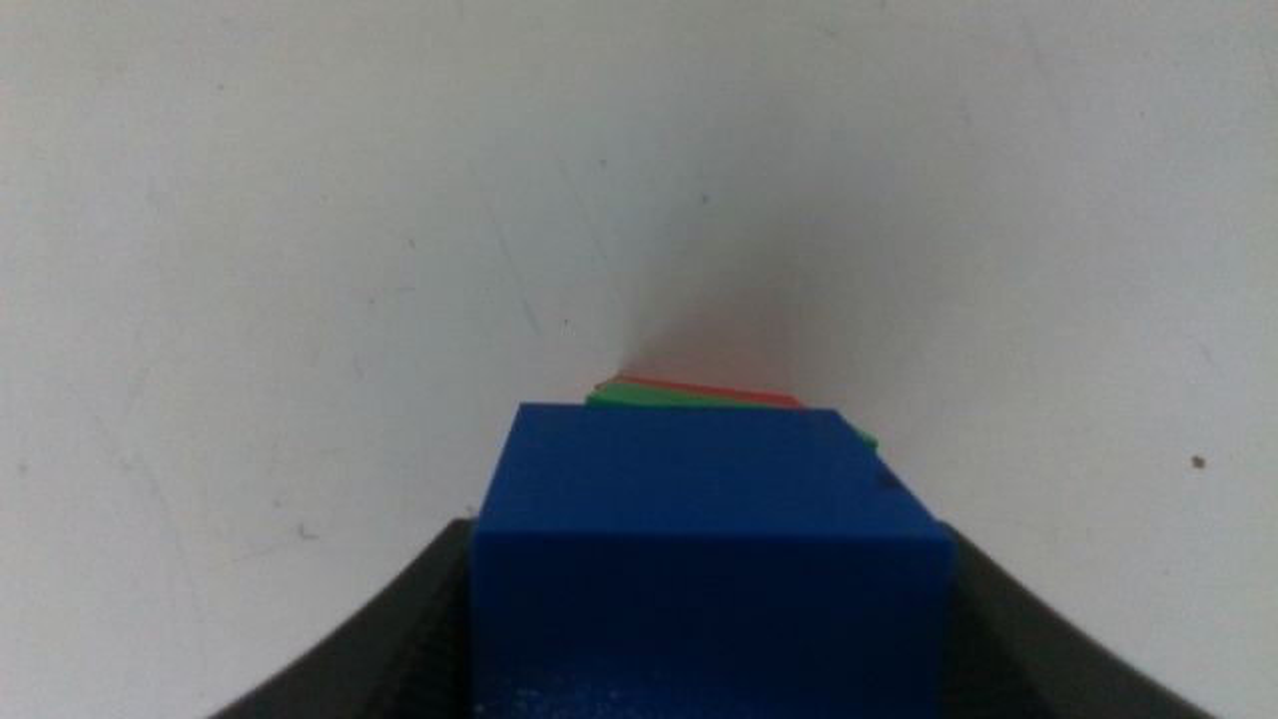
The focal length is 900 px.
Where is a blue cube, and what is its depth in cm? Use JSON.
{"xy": [711, 556], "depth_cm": 11.3}
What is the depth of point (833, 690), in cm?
11.3
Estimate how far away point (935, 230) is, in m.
0.246
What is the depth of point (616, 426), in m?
0.164
